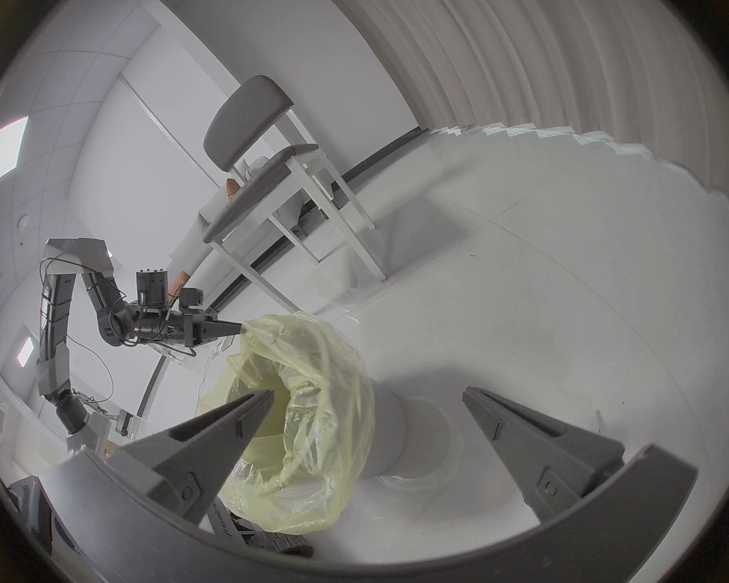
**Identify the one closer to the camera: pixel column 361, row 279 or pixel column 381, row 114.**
pixel column 361, row 279

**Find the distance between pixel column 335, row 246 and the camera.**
roughly 1.021 metres

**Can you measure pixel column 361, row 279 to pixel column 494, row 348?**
roughly 0.474 metres

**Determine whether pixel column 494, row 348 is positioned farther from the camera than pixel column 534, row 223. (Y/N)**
N

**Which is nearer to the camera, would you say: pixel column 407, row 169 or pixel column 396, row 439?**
pixel column 396, row 439

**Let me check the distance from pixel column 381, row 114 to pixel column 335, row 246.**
roughly 1.620 metres

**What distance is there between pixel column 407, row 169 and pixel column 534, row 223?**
roughly 1.014 metres

